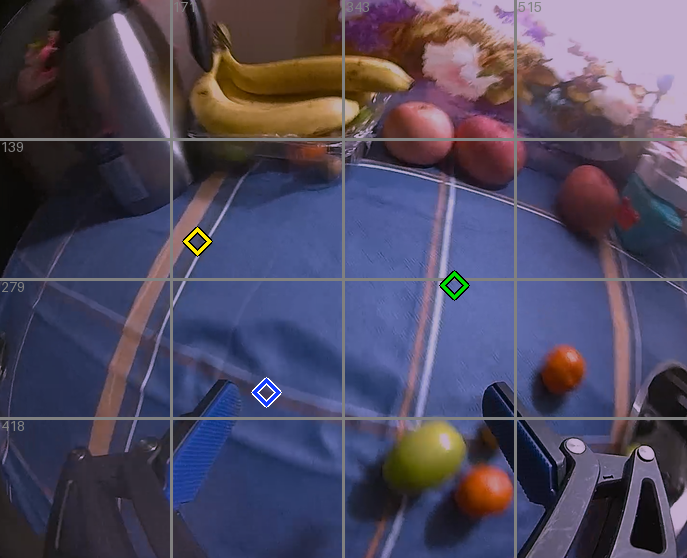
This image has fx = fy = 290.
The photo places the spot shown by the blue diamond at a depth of 18.0 cm.
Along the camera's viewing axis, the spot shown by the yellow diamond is 24.0 cm out.
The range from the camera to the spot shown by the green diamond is 21.9 cm.
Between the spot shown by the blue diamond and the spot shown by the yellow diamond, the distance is 14.8 cm.
